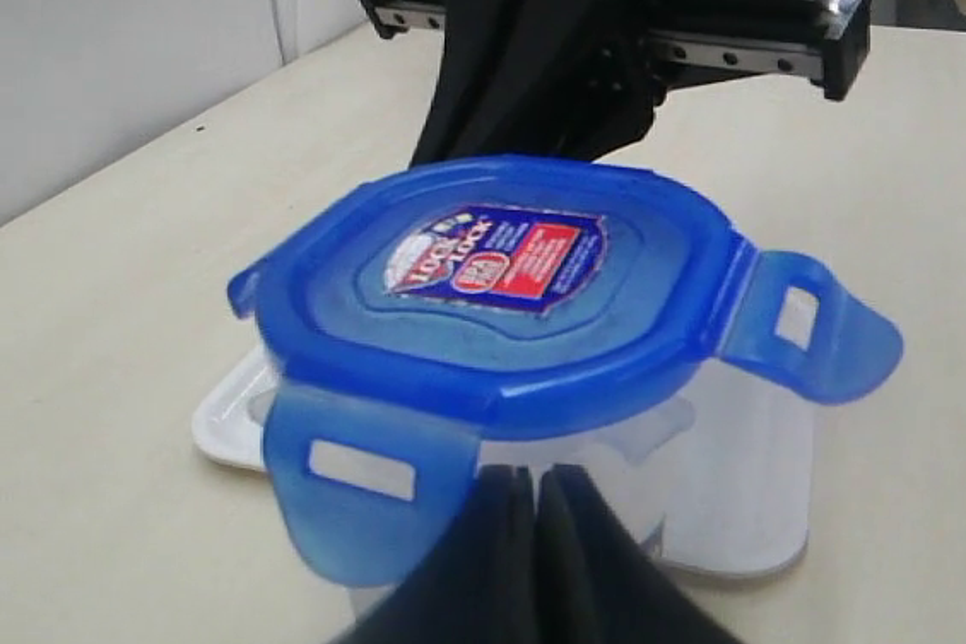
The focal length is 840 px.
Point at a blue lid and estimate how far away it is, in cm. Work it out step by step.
Location: (465, 303)
Edges: (268, 426), (742, 239)
Size in the image = sqrt((742 - 268)^2 + (426 - 239)^2) = 510 px
Actual size ≈ 9.1 cm
Depth = focal length * actual size / size in the image = 840 * 9.1 / 510 = 15.0 cm
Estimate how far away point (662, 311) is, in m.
0.141
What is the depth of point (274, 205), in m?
0.553
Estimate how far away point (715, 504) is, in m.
0.328
